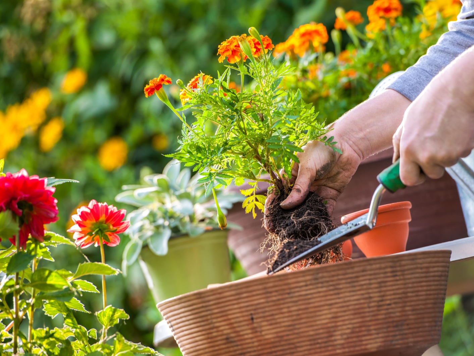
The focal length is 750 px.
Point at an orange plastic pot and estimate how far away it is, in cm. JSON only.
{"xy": [384, 230], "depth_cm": 113.4}
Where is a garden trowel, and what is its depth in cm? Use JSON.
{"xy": [357, 223], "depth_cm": 96.4}
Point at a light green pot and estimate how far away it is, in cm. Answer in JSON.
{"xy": [187, 265], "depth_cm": 159.7}
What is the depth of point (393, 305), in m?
0.89
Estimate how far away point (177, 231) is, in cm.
164.6
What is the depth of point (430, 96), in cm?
93.8
